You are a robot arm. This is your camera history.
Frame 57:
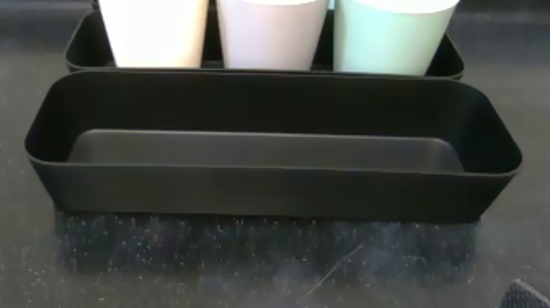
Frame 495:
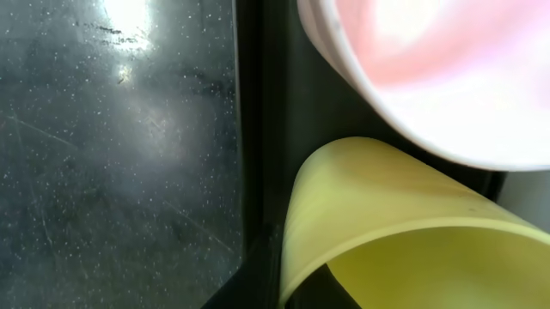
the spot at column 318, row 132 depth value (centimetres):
13.0
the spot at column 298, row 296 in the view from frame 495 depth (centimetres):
6.2
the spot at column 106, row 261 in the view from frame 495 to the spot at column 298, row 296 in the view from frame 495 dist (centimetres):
13.5
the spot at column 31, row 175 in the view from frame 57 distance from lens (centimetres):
31.0
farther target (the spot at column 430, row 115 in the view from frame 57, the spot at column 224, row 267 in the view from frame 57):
spot at column 430, row 115 in the view from frame 57
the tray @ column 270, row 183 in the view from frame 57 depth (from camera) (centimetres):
26.7
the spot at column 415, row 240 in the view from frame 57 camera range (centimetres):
29.6
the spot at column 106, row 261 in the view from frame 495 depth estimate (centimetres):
15.2
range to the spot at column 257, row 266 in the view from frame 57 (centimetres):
27.3
